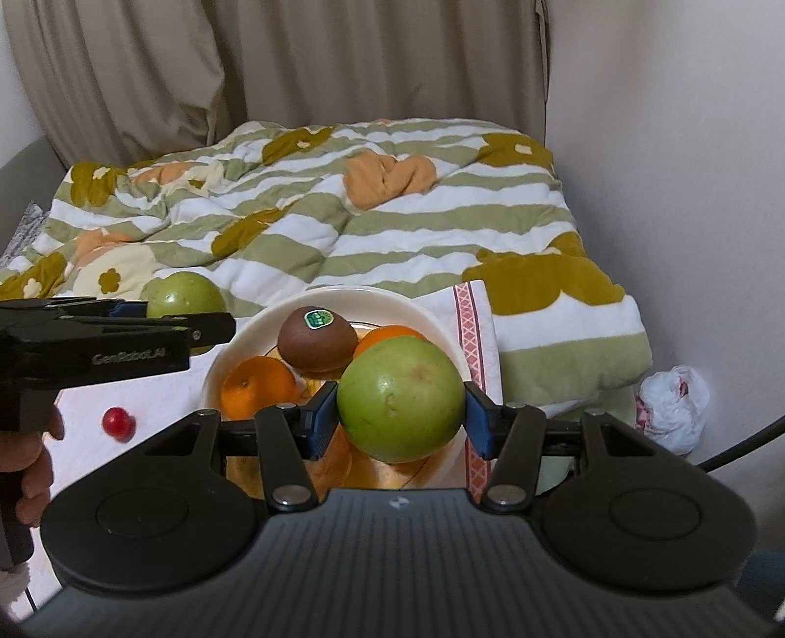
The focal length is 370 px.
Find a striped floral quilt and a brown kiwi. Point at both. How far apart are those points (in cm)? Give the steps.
Striped floral quilt: at (393, 231), depth ≈ 72.7 cm
Brown kiwi: at (317, 339), depth ≈ 26.7 cm
Gap across the image ≈ 17.6 cm
Depth gap = 72.7 - 26.7 = 46.0 cm
Total distance = √(gap across the image² + depth gap²) = √(17.6² + 46.0²) = 49.3 cm
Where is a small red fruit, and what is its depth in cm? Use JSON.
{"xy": [118, 422], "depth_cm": 24.7}
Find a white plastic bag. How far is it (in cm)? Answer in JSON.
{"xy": [675, 408], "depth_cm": 47.2}
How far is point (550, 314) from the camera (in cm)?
42.2
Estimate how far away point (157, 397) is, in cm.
28.5
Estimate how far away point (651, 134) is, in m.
0.536
